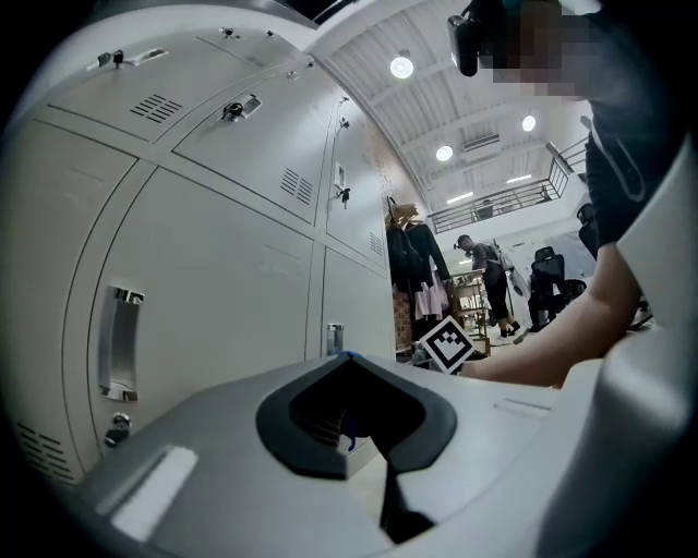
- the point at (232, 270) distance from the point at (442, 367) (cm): 29.9
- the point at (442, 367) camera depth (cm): 18.9
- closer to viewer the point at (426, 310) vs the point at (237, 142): point at (237, 142)
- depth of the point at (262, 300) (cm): 20.0
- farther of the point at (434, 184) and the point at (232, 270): point at (434, 184)
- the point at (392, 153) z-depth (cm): 308.5
